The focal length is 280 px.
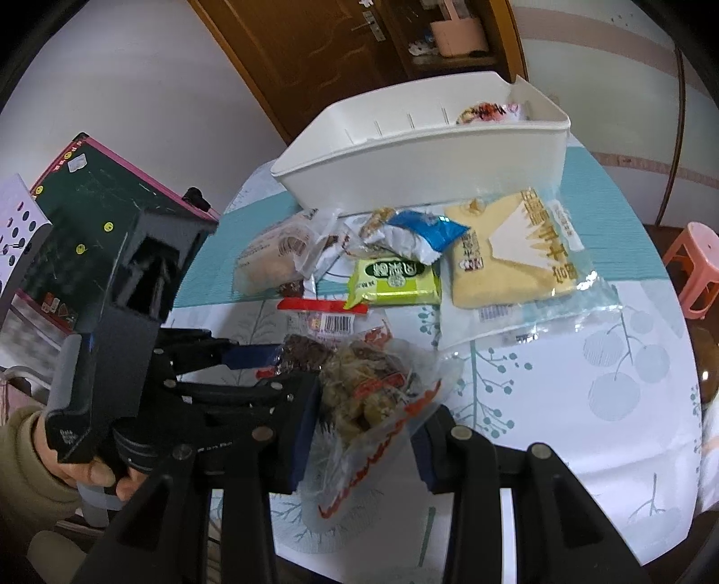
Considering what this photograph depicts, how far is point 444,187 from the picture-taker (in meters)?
0.237

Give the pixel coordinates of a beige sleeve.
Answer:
[27, 458]

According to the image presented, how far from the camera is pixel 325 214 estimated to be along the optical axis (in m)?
0.273

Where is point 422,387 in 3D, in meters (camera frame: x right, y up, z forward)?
(0.023, -0.030, 0.099)

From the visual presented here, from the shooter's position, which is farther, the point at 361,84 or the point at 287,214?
the point at 361,84

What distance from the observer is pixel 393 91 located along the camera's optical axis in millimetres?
331

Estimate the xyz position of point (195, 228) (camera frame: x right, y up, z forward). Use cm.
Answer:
(-5.2, 2.5, 7.2)

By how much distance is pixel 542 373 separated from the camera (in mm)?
146

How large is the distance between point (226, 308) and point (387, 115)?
1.272 feet

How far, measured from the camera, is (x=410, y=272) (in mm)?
204

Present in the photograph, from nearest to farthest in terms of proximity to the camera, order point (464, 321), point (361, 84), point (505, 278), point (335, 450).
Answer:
point (335, 450)
point (505, 278)
point (464, 321)
point (361, 84)

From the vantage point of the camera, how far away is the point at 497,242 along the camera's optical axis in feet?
0.587

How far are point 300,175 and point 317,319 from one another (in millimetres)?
151

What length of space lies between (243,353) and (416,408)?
0.447 feet

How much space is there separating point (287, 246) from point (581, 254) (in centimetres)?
22.9

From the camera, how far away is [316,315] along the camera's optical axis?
234mm

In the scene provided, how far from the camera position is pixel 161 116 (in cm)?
69.9
